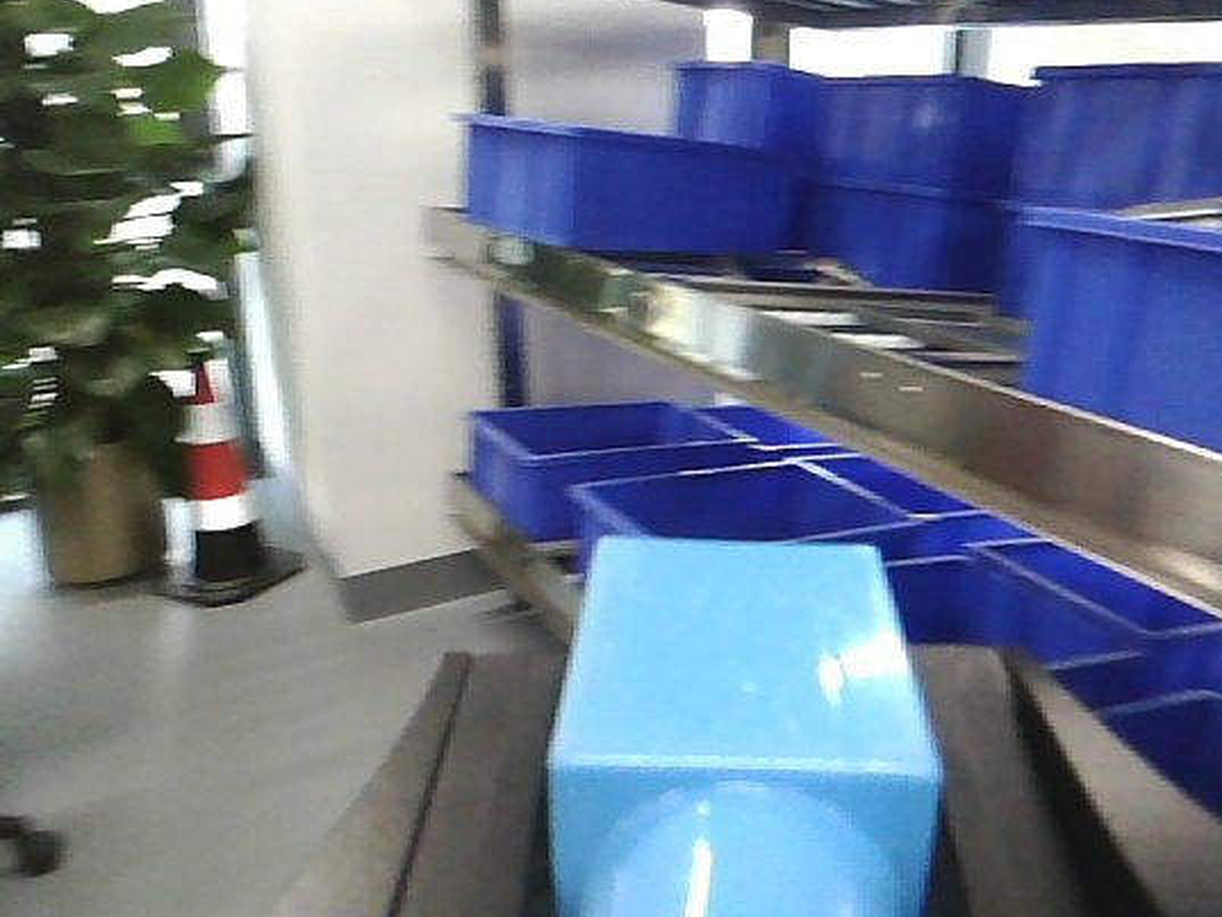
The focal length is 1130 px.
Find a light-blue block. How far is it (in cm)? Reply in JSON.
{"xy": [747, 681], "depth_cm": 9.7}
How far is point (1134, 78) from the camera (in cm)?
115.2
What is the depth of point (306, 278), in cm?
233.6
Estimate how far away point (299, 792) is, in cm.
204.3
